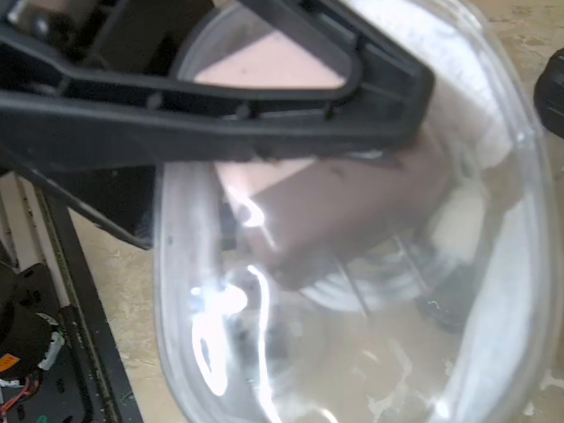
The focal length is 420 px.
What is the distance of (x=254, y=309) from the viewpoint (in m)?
0.081

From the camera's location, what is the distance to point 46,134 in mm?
81

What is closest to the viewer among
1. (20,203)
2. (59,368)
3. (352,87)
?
(352,87)

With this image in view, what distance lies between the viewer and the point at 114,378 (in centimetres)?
41.6

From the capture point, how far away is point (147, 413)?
384 millimetres

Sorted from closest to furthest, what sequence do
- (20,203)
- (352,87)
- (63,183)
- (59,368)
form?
(352,87)
(63,183)
(59,368)
(20,203)

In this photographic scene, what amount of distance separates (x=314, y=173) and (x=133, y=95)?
0.034m

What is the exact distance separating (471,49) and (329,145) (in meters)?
0.040

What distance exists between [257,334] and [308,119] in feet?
0.127

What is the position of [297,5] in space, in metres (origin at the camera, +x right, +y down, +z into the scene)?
(0.004, -0.037, 0.085)

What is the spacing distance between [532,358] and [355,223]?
0.038 m

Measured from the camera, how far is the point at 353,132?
0.242 ft

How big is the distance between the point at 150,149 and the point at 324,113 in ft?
0.109

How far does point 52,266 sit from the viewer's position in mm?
508

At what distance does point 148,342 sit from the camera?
42.5cm

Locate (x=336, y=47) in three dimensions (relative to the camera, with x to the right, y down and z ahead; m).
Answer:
(0.010, -0.028, 0.079)

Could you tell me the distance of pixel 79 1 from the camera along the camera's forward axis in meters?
0.087

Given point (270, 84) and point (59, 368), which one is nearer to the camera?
point (270, 84)

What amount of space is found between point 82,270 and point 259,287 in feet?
1.566

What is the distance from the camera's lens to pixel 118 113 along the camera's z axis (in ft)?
0.248

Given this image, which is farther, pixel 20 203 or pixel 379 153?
pixel 20 203

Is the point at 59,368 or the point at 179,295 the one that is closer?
the point at 179,295

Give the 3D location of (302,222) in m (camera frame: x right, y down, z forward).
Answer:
(0.004, 0.002, 0.077)
